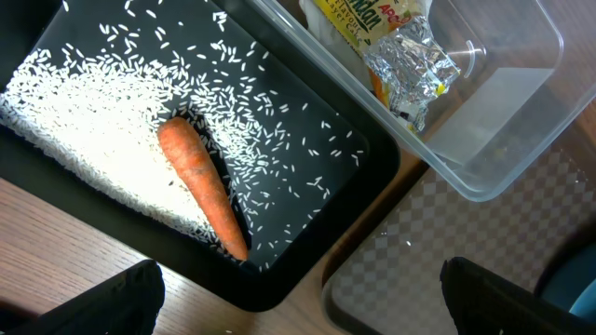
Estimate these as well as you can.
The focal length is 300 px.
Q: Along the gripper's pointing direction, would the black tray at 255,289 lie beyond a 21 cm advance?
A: no
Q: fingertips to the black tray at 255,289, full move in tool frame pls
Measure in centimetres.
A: 4.1 cm left, then 15.5 cm down, then 13.3 cm forward
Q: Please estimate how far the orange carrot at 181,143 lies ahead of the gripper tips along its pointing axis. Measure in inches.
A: 5.2 in
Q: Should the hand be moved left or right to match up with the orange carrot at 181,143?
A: left
